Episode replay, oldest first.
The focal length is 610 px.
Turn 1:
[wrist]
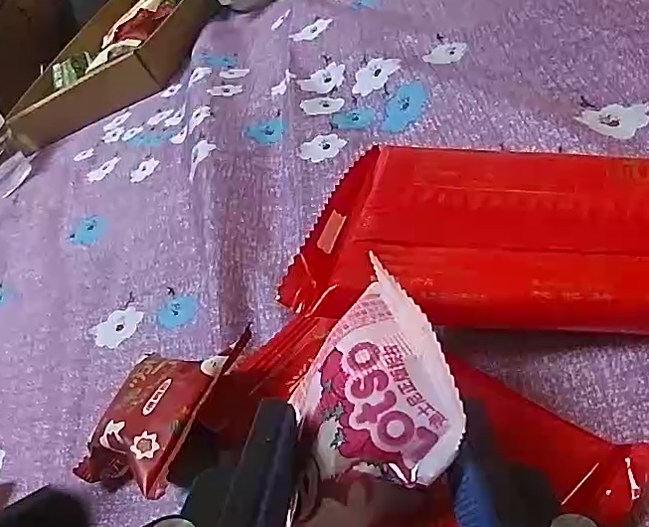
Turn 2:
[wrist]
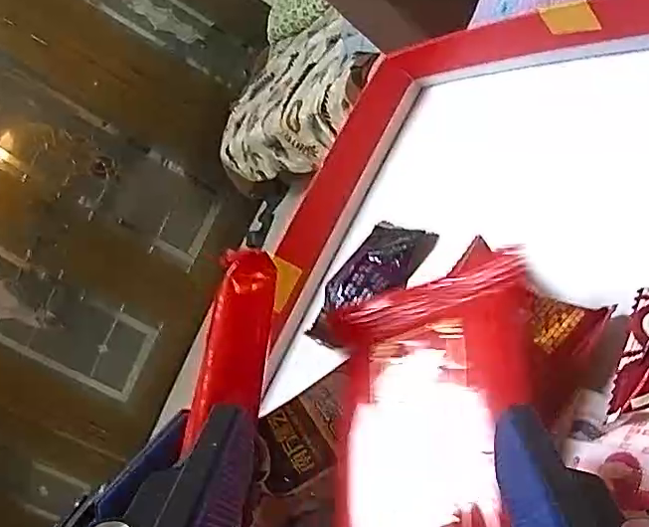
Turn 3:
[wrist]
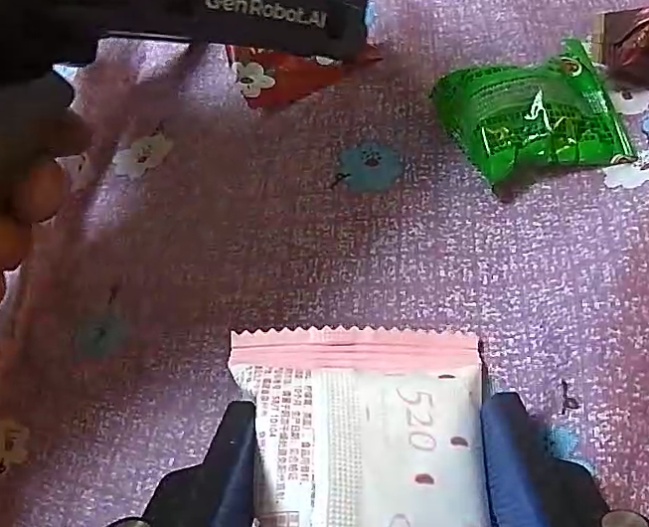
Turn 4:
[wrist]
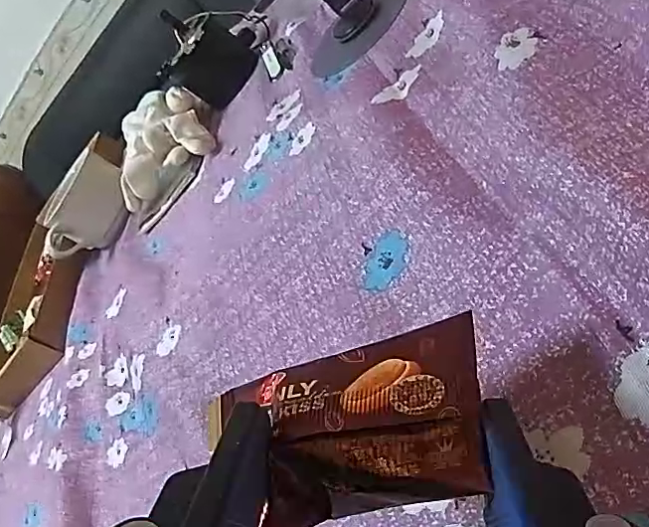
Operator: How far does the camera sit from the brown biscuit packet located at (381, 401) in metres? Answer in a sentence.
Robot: I'd estimate 0.126 m.
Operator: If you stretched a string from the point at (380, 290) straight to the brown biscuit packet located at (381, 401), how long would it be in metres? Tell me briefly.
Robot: 0.089 m or so.
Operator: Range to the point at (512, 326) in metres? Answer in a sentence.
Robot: The point at (512, 326) sits about 0.158 m away.
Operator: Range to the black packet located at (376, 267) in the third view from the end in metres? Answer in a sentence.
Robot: That's 0.262 m.
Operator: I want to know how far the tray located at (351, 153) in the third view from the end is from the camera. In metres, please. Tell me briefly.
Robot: Around 0.316 m.
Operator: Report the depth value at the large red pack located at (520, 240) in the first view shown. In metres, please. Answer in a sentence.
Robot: It's about 0.146 m away.
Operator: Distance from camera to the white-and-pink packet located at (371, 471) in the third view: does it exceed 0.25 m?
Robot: No
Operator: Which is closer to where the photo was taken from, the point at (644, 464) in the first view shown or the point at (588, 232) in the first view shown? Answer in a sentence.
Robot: The point at (644, 464) in the first view shown is the nearer one.
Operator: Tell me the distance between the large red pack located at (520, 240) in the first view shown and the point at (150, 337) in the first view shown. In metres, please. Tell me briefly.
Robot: Around 0.154 m, point to point.
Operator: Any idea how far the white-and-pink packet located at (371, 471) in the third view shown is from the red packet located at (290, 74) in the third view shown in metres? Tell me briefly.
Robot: Just about 0.152 m.
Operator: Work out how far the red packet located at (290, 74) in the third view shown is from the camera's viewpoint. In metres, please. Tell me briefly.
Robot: About 0.213 m.
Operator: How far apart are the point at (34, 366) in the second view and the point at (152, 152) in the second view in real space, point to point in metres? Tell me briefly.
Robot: About 1.236 m, straight-line.
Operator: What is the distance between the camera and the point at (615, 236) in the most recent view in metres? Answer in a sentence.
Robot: That's 0.140 m.
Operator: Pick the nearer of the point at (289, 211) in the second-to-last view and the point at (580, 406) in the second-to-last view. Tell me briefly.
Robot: the point at (580, 406) in the second-to-last view
